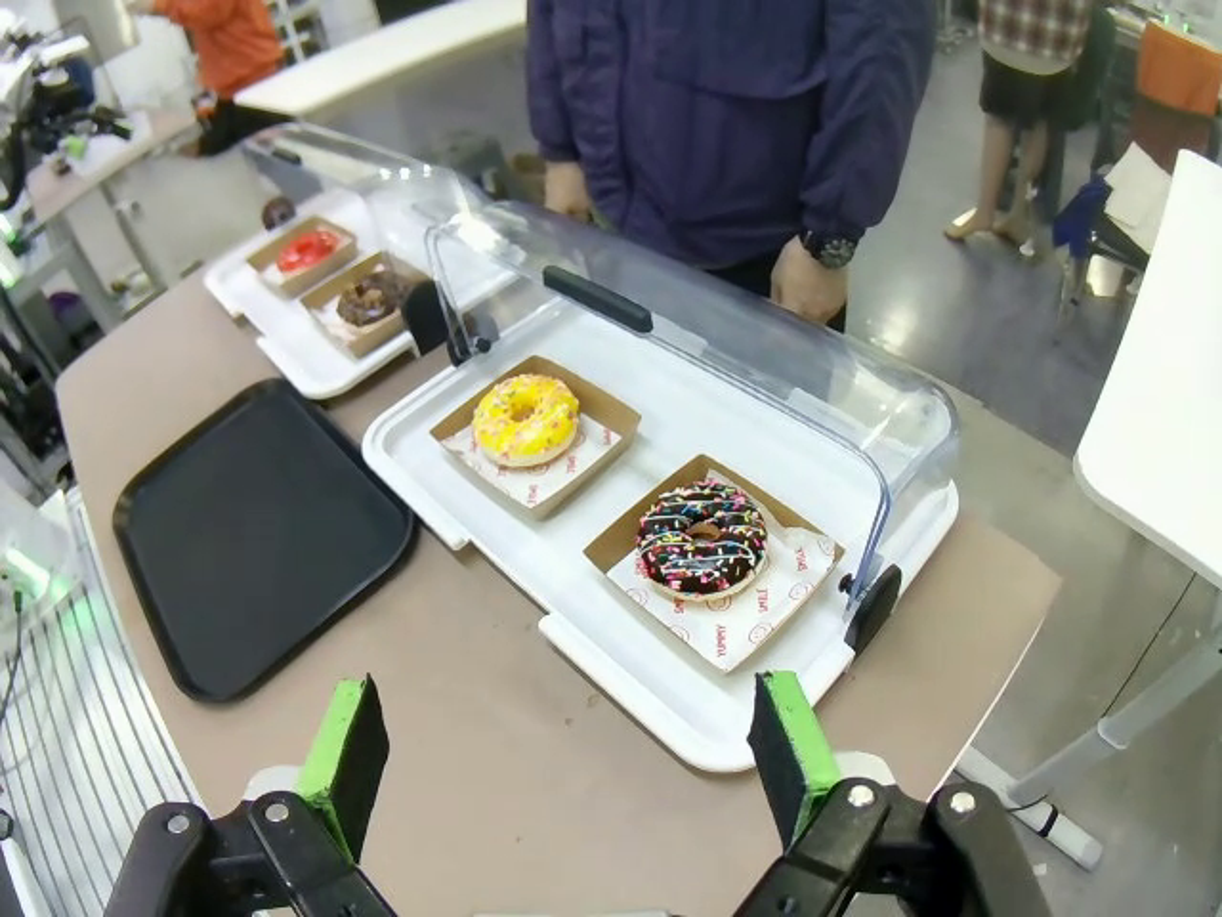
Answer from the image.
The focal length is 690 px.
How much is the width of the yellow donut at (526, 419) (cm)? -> My estimate is 9.5 cm.
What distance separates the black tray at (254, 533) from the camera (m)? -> Estimated at 0.588 m.
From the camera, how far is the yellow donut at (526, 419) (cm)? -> The yellow donut at (526, 419) sits about 59.1 cm away.
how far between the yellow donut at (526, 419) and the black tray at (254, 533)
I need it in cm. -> My estimate is 28.1 cm.
